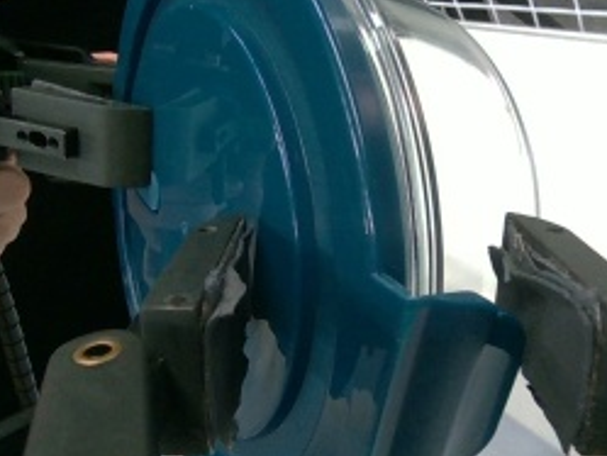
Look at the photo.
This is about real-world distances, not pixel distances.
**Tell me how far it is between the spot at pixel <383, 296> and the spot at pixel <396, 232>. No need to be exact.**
approx. 10 millimeters

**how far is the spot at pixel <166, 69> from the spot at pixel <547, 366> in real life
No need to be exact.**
approx. 115 millimeters

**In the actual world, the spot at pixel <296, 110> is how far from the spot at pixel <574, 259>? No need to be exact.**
approx. 49 millimeters

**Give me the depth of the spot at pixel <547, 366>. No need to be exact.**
approx. 79 millimeters

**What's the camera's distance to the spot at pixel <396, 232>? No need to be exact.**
approx. 76 millimeters

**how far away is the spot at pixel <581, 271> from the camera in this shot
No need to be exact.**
approx. 73 millimeters

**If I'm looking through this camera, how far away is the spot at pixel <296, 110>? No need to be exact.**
approx. 87 millimeters

